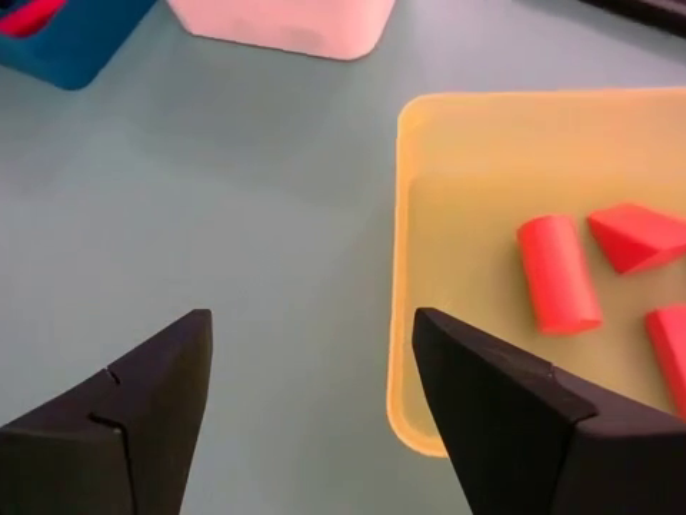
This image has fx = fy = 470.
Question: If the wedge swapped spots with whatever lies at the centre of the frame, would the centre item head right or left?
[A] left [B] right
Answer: B

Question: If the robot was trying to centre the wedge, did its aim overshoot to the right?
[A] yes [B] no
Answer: B

